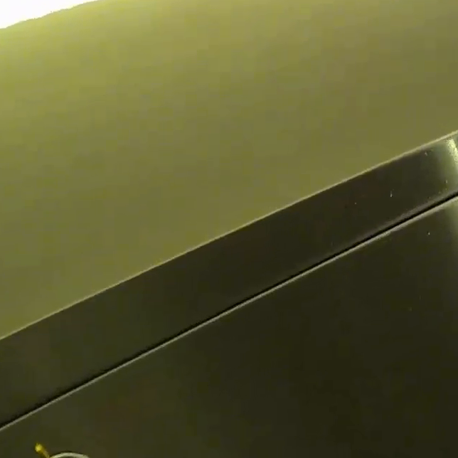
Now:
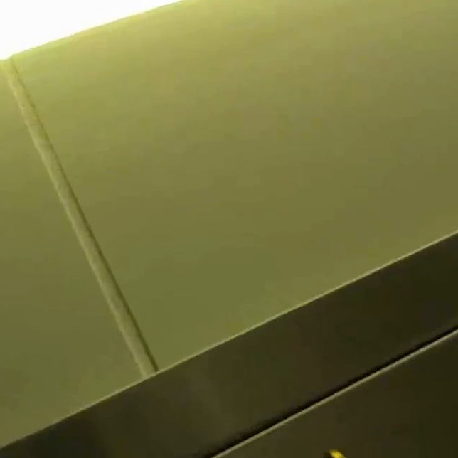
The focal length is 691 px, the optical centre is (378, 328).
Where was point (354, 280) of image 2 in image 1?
[94, 297]
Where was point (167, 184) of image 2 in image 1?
out of view
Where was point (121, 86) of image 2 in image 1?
out of view
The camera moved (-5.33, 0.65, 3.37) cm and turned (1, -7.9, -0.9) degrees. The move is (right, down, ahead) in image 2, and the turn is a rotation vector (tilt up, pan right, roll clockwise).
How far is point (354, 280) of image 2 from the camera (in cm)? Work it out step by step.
In image 1: (94, 297)
Lens distortion: too large to triangulate
Depth by eye ~ 19.5 cm
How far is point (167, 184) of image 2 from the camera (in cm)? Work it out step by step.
In image 1: out of view, so can't triangulate
Depth by eye ~ 19.9 cm
